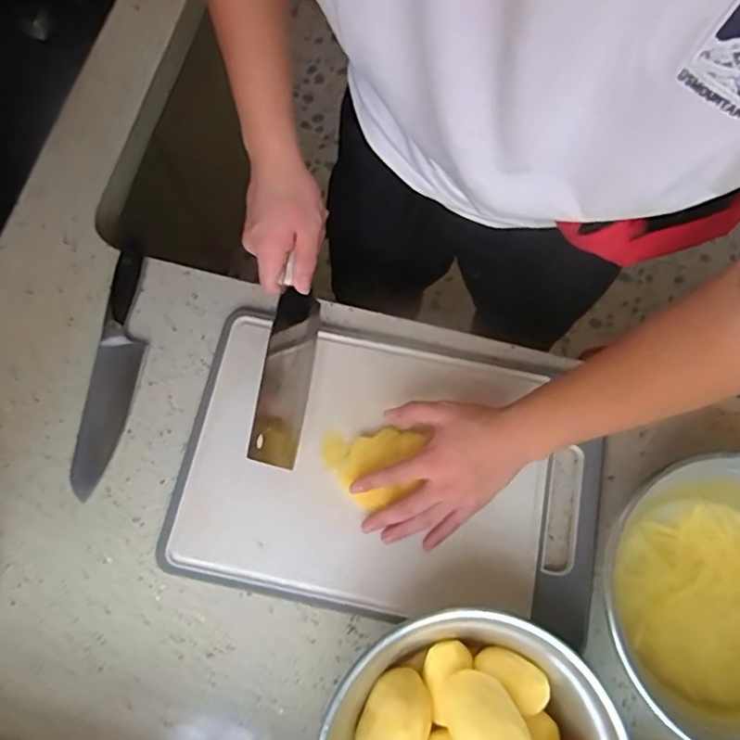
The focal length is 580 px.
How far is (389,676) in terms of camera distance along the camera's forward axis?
1.712 ft

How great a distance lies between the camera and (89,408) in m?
0.627

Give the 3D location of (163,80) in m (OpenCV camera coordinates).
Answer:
(-0.276, -0.387, 0.774)

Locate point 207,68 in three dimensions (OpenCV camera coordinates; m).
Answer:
(-0.288, -0.535, 1.026)

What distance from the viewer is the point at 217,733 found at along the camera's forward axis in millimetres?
535

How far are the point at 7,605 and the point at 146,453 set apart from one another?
0.625 feet

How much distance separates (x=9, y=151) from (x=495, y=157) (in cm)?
75.4

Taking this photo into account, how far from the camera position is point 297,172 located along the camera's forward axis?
51.1cm

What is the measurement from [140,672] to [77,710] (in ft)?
0.208

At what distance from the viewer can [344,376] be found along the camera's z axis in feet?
2.070

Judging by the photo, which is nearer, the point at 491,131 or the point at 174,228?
the point at 491,131

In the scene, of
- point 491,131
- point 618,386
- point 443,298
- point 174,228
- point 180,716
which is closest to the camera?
point 491,131

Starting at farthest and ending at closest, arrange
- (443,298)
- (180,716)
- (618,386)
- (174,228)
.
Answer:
(443,298), (174,228), (180,716), (618,386)

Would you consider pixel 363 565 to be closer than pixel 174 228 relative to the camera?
Yes

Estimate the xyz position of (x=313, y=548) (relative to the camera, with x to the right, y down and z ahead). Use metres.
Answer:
(-0.057, 0.181, 0.588)

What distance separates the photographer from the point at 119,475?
2.007ft

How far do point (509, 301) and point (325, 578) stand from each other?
1.540 feet

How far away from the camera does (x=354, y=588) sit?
1.890ft

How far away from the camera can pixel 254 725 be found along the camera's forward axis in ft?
1.775

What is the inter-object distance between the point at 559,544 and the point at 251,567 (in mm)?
314

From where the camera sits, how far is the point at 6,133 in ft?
2.651

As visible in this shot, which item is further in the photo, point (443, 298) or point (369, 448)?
point (443, 298)

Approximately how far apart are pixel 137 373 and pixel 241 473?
167mm
